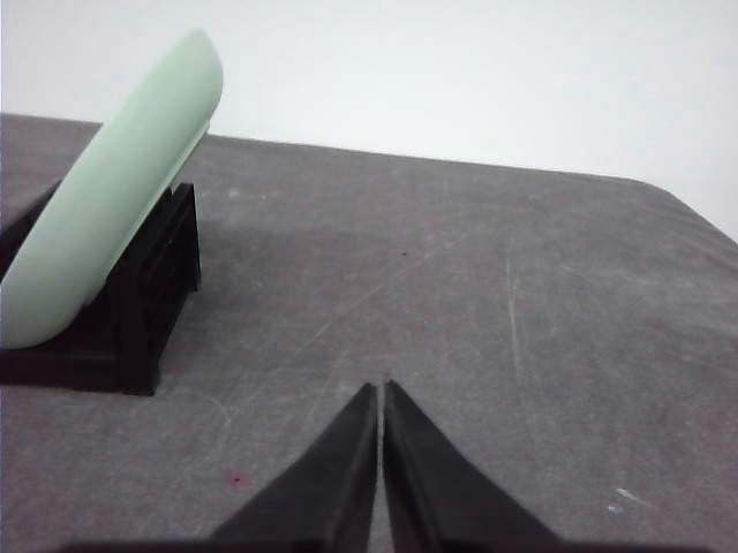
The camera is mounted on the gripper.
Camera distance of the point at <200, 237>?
around 0.443 m
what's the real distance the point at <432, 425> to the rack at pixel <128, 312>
around 0.209 m
